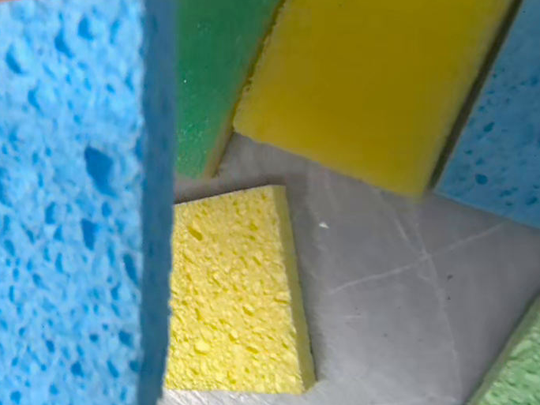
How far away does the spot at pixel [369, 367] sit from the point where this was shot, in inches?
Depth: 9.1 in.

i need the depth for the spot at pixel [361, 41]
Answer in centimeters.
21.3 cm.

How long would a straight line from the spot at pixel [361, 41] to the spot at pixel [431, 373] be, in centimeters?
Around 11.4 cm, point to point.

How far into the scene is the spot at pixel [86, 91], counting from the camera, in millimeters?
About 64 mm.

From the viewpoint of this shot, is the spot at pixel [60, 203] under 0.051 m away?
No

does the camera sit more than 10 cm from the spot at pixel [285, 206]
Yes

